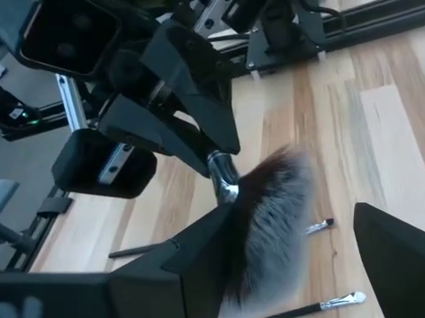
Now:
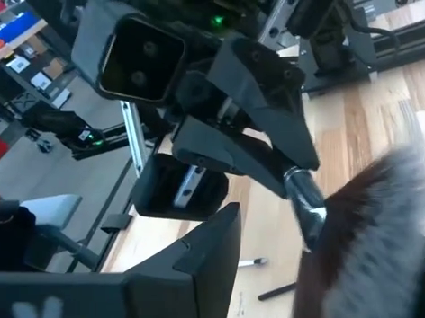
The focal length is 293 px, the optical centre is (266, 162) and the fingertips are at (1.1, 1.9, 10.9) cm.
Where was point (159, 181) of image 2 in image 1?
[84, 157]
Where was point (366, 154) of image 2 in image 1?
[311, 132]
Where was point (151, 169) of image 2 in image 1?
[75, 143]
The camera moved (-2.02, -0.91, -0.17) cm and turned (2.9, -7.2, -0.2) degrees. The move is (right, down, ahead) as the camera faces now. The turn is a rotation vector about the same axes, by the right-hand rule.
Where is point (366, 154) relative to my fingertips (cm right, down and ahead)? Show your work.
Match in image 1: (311, 132)
Lens distortion: small
Without the rotation = (311, 132) rotated by (-2.9, 7.2, 0.2) degrees = (349, 147)
Shift in x = 349 - 366 = -17 px
Pixels from centre = 349 - 266 = 83 px
Depth = (focal length · move right - pixels from centre · move ahead) / shift = (293 · (-2.02) - 83 · (-0.17)) / (-17) = (-591.86 - (-14.11)) / (-17) = -577.75 / (-17) = 34.0 cm
Right of the camera = (x - centre x) · depth / focal length = (366 - 266) · 34.0 / 293 = 11.6 cm
Down from the camera = (y - centre y) · depth / focal length = (154 - 162) · 34.0 / 293 = -0.9 cm
From the fingertips = (right, down, depth) - fingertips = (11.6, -0.9, 34.0) - (1.1, 1.9, 10.9) = (10.5, -2.8, 23.1) cm
If I closed now, would that point be between the fingertips? no
